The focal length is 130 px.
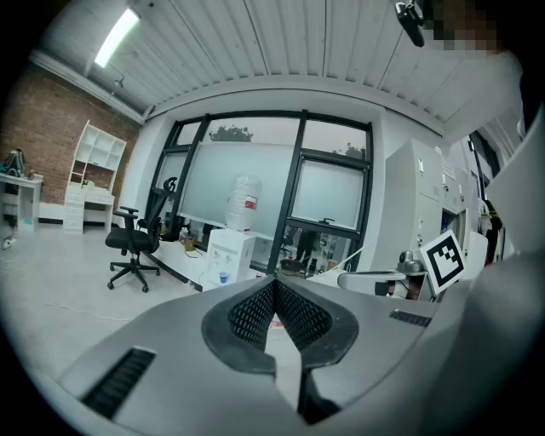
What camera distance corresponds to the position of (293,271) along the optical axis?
1.606 meters

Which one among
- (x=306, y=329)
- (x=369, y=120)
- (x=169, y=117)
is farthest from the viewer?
(x=169, y=117)

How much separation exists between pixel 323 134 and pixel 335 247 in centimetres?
149.3

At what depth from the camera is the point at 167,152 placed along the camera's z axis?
1.941m

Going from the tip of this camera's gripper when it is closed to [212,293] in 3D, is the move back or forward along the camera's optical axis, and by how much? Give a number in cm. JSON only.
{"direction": "back", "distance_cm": 3.2}

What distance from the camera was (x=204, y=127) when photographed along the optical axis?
1.865 metres

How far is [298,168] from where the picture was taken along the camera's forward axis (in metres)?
1.471

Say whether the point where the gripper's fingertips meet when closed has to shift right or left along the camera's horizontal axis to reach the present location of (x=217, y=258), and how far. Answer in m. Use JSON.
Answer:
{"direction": "left", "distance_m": 0.460}

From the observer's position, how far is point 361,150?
139.5 cm

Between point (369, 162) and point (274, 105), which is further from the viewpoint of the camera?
point (274, 105)

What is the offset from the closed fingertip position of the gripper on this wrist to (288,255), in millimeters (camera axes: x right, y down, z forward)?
(190, 462, 1495)

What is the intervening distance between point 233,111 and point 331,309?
101.38 inches

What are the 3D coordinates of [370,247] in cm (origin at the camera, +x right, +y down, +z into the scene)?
(96.0, 30.9, 106.6)

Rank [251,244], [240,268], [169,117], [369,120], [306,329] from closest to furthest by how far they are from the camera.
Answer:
[306,329] → [240,268] → [251,244] → [369,120] → [169,117]

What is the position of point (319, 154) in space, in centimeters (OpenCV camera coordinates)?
(56.3, -73.7, 141.0)

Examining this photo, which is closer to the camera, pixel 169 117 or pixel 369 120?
pixel 369 120

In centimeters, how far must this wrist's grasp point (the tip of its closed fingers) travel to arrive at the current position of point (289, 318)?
3.8

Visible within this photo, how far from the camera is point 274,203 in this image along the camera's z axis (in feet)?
5.009

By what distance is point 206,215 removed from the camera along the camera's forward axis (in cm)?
173.9

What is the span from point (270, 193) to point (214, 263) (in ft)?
3.245

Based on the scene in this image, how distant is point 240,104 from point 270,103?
1.579 feet

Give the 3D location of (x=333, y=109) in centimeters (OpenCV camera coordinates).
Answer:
(80.9, -142.6, 133.4)

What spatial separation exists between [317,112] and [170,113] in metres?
2.785

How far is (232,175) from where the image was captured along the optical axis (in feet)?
5.532

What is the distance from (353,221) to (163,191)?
2210 millimetres

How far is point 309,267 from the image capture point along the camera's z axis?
1578 millimetres

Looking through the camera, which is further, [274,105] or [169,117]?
[169,117]
